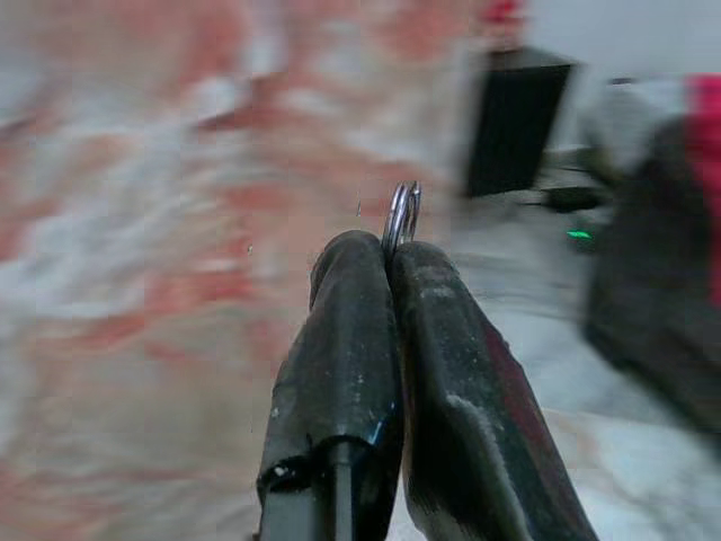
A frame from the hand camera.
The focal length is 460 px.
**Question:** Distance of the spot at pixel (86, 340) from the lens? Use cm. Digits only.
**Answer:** 31.1

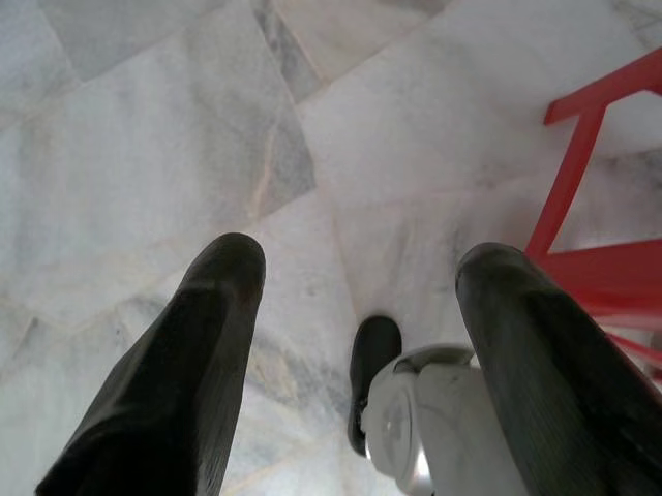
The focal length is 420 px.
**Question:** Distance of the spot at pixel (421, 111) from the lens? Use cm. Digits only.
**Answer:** 64.8

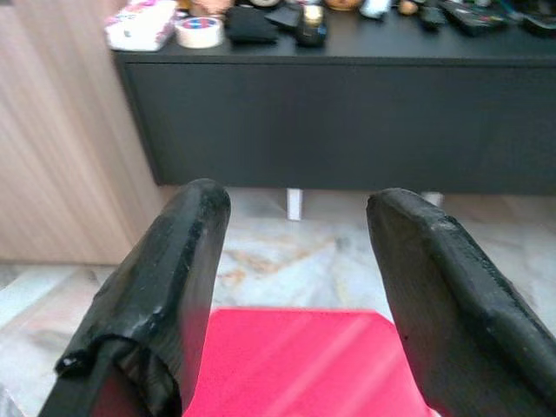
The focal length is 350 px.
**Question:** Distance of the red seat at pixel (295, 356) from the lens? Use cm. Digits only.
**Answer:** 37.7

